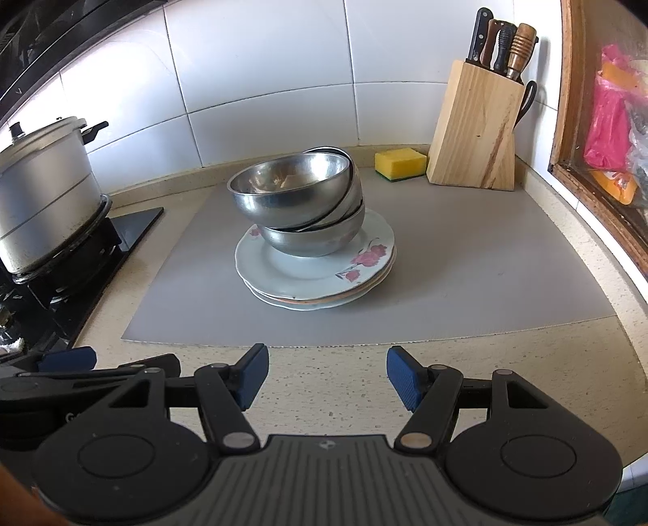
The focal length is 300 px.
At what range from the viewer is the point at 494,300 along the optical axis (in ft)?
0.912

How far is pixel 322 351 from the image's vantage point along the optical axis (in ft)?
0.861

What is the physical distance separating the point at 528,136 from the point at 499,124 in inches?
4.31

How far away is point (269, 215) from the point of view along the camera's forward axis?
0.253 metres

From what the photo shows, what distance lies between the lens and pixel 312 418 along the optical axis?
0.217 meters

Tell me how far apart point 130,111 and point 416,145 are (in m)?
0.593

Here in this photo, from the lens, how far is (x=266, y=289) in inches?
11.26

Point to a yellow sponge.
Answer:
(400, 163)

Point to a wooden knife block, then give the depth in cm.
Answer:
[476, 130], 38.1 cm

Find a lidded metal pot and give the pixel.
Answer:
(41, 190)

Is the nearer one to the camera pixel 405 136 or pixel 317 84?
pixel 317 84

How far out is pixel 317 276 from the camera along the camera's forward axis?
0.294 metres

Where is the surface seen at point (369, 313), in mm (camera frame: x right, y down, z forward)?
(41, 31, 288)

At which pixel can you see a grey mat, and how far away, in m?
(466, 263), 0.322 m

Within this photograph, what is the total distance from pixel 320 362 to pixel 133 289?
29.3cm

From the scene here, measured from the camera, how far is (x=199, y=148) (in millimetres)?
533

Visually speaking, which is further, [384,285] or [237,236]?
[237,236]

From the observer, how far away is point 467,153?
1.354ft

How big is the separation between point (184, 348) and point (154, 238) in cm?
27.3

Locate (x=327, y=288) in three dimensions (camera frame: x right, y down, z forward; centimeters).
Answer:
(0.0, 0.6, 27.5)
